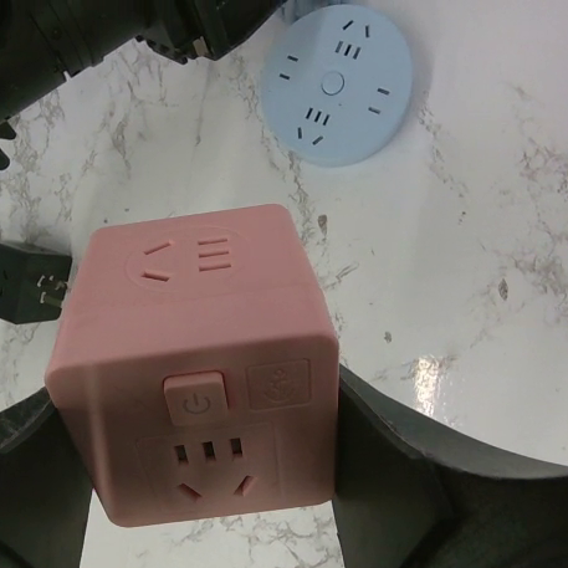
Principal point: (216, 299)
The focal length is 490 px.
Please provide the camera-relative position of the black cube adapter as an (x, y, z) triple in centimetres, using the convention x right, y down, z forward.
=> (-15.9, -1.3, 38.3)
